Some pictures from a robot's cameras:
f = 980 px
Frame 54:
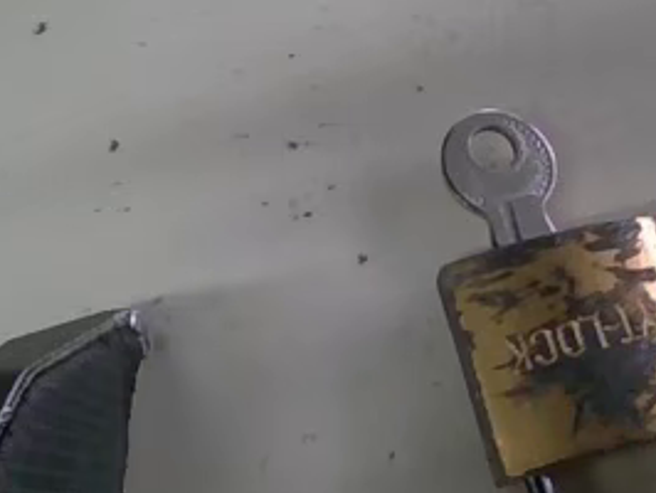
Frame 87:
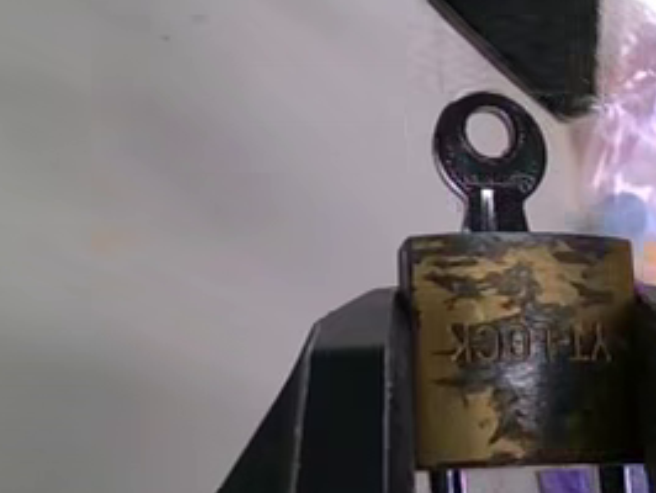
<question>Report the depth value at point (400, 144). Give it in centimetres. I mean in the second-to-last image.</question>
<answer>11.6cm.</answer>
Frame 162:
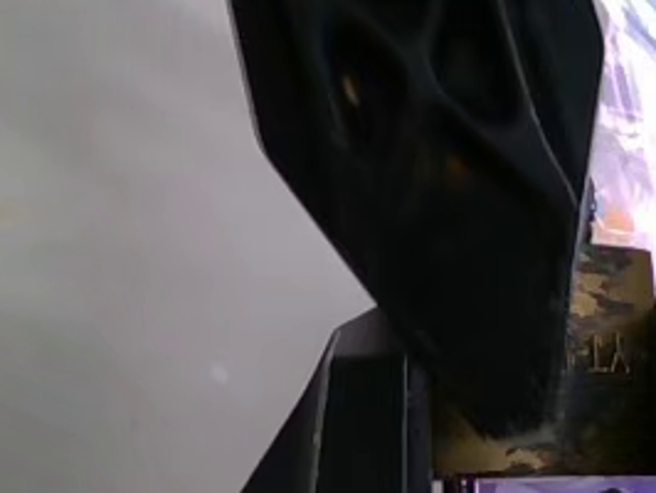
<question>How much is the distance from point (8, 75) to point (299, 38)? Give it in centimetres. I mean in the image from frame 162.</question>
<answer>22.3cm.</answer>
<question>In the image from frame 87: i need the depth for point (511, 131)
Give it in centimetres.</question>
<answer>11.6cm.</answer>
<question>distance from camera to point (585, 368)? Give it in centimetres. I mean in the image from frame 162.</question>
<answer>8.8cm.</answer>
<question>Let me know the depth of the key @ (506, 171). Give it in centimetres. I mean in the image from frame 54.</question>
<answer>11.2cm.</answer>
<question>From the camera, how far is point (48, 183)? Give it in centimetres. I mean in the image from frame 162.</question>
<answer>27.4cm.</answer>
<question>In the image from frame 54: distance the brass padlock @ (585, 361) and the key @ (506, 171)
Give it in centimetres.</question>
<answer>2.6cm.</answer>
